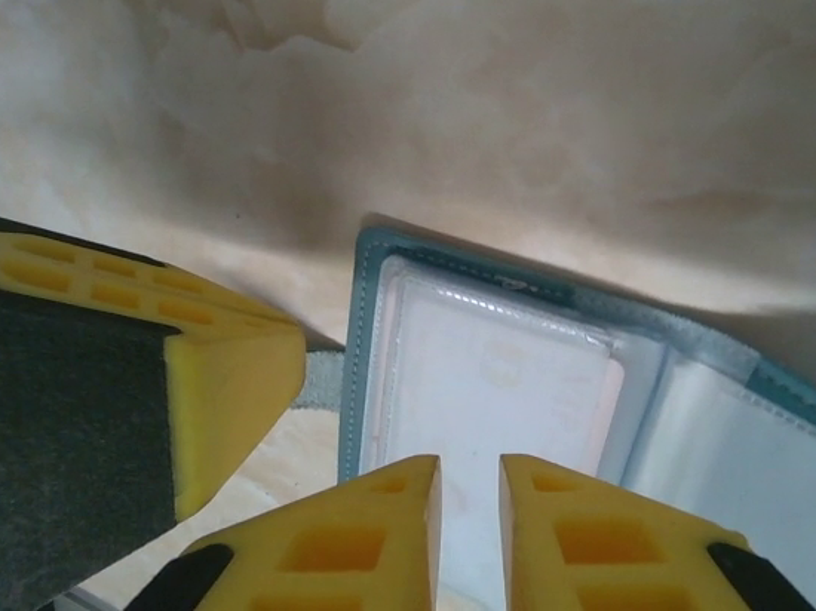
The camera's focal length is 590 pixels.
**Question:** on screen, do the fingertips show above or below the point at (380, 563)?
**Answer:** Above

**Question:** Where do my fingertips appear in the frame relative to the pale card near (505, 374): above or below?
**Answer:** Below

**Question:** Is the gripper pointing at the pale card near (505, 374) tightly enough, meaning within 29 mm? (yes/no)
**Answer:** Yes

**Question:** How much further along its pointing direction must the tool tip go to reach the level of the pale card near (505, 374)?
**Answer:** ~4.3 cm

